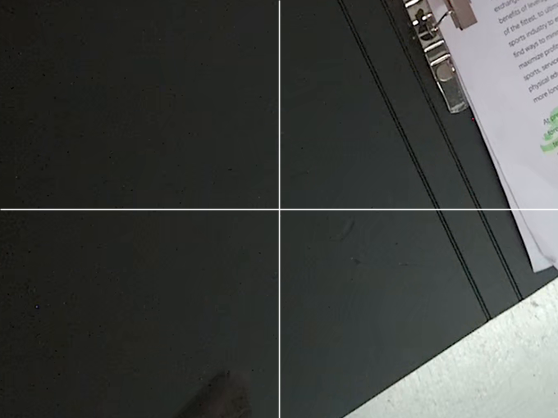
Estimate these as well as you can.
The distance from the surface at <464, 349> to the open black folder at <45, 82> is 9.4 inches.
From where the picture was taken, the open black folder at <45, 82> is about 11.3 inches away.
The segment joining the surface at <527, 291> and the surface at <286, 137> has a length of 5.9 inches.
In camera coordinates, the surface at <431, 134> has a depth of 11.0 inches.
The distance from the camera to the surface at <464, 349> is 11.8 inches.
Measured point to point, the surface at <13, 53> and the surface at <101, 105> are 1.6 inches apart.
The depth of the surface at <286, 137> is 11.2 inches.
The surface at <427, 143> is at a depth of 11.0 inches.
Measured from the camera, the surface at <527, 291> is 11.4 inches away.
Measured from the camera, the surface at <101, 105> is 11.3 inches away.
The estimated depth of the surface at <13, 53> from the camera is 11.2 inches.
